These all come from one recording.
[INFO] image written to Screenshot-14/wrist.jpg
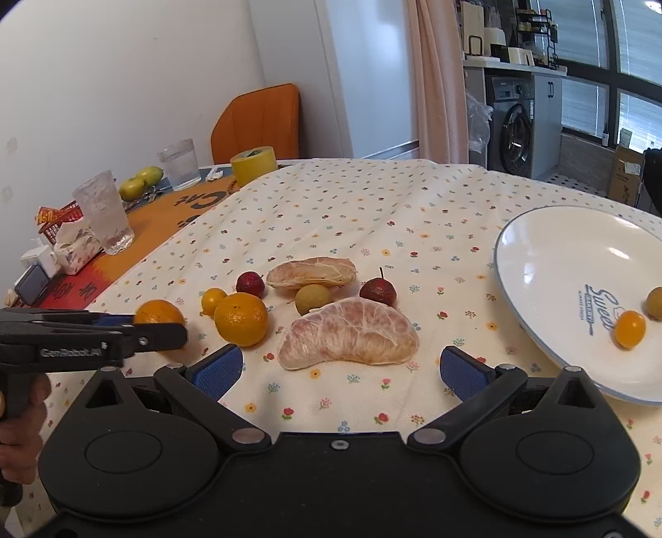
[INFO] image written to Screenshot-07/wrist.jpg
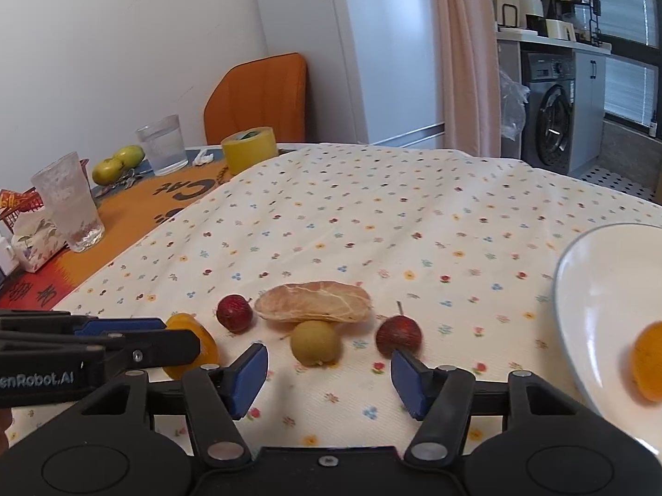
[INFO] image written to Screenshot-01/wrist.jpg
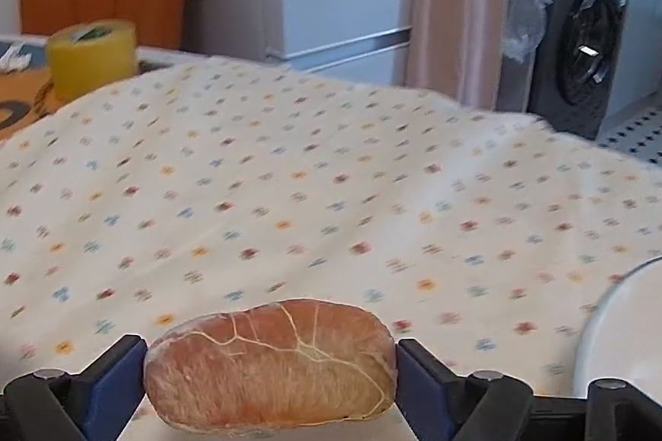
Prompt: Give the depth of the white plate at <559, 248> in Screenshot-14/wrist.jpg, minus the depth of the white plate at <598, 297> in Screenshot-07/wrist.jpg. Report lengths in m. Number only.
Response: 0.048

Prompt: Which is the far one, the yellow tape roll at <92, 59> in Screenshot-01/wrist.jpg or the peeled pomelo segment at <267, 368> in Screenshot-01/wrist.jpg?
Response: yellow tape roll

